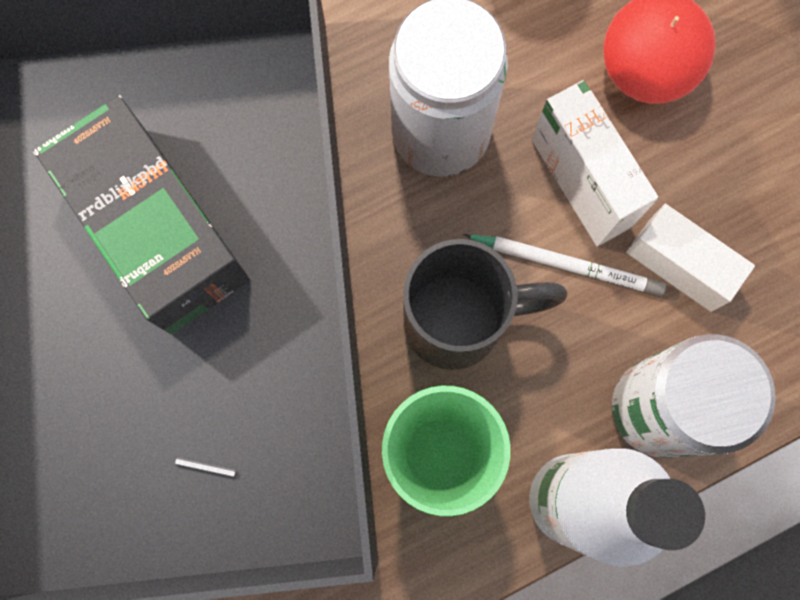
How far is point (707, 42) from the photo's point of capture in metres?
0.628

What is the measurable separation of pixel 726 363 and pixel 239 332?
31.5 centimetres

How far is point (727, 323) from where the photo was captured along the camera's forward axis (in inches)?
25.77

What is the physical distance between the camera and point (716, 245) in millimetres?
622

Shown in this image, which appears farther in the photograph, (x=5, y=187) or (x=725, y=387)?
(x=5, y=187)

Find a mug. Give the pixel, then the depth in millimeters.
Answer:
(466,302), 654 millimeters

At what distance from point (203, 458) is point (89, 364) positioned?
0.101m

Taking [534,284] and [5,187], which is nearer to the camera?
[534,284]

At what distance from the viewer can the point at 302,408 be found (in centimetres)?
64.2

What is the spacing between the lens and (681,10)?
625mm

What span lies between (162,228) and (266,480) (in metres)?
0.179

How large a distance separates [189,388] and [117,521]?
0.098 meters

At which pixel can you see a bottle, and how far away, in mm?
(615,506), 444 mm

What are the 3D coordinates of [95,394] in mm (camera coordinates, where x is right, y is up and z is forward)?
(-205, -64, 645)

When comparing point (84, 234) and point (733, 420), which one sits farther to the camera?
point (84, 234)

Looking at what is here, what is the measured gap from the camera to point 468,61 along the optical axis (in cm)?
54.4

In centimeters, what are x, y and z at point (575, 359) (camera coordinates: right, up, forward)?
(11.9, -4.0, 65.1)

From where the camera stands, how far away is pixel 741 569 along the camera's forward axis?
4.183 feet

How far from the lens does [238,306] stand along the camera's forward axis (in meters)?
0.655
